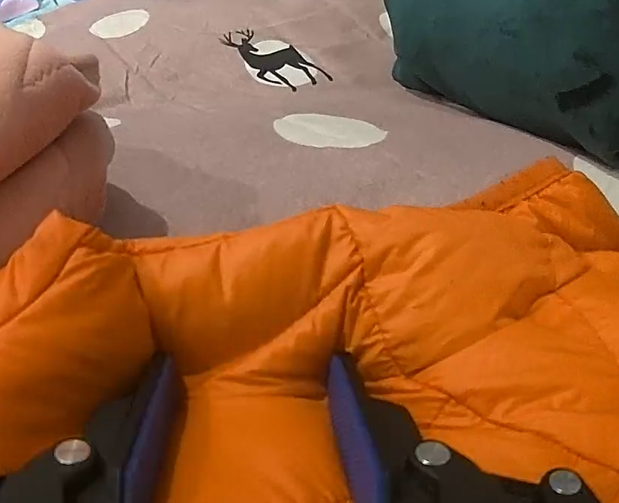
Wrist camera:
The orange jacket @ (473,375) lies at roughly 0.103m from the camera.
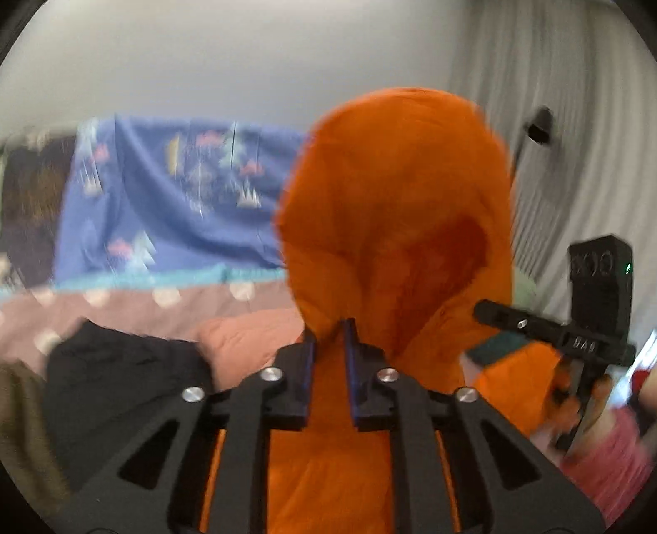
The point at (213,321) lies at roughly 0.322m from the camera.
